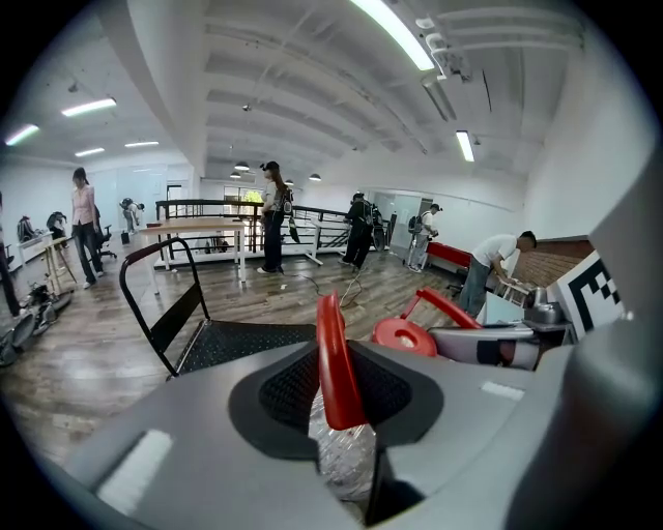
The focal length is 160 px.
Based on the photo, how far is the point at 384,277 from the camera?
2.75 metres

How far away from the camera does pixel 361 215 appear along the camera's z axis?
2632 mm

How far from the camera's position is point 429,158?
146.96 inches

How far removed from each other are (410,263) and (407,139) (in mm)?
3673

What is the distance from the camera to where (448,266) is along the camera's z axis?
12.030 feet

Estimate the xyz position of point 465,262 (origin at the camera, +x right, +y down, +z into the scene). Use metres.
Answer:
(2.990, -0.040, 2.806)

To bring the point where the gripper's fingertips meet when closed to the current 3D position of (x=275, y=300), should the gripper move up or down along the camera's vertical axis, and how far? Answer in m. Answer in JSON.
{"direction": "down", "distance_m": 0.348}

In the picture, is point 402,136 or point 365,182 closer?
point 402,136

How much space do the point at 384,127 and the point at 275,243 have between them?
14.078ft

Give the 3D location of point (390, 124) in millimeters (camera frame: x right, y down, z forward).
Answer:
(1572, -3662, 3121)

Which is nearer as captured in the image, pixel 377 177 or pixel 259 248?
pixel 259 248

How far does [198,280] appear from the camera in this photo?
0.80m

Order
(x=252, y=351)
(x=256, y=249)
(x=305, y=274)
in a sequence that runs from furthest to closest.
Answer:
1. (x=256, y=249)
2. (x=305, y=274)
3. (x=252, y=351)

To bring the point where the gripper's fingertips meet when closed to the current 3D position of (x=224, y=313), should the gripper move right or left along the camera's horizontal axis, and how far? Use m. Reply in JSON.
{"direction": "left", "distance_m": 1.010}

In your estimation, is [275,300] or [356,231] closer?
[275,300]

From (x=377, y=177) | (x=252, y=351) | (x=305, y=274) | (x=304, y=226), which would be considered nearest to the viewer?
(x=252, y=351)

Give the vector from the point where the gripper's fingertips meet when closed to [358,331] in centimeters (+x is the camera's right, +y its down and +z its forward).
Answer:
(26.4, 58.3, 127.4)

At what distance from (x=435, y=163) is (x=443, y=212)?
1.56m

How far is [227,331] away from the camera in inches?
35.73

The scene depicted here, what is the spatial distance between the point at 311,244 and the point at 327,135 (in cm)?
396.6

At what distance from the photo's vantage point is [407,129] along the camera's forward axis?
278.3cm

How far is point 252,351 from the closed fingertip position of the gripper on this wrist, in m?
0.99

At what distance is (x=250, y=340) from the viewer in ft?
2.96

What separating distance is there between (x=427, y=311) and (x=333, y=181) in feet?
21.78

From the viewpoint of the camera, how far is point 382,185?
16.631 feet

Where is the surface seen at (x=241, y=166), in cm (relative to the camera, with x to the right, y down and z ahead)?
(-297.8, -333.1, 436.1)

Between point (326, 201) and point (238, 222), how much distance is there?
576.5 centimetres
